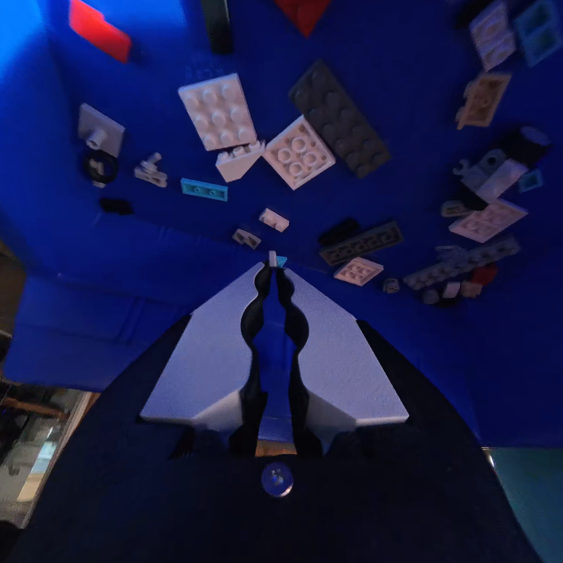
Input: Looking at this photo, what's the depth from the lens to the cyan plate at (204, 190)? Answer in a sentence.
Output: The cyan plate at (204, 190) lies at roughly 14.9cm from the camera.
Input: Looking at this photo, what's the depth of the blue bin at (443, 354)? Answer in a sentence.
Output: The blue bin at (443, 354) lies at roughly 20.3cm from the camera.
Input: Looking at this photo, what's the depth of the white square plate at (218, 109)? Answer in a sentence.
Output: The white square plate at (218, 109) lies at roughly 11.3cm from the camera.
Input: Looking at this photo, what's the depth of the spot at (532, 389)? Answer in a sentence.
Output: The spot at (532, 389) lies at roughly 15.9cm from the camera.
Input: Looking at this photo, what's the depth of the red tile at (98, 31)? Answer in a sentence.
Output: The red tile at (98, 31) lies at roughly 9.5cm from the camera.
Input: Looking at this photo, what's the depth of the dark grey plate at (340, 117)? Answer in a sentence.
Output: The dark grey plate at (340, 117) lies at roughly 11.0cm from the camera.
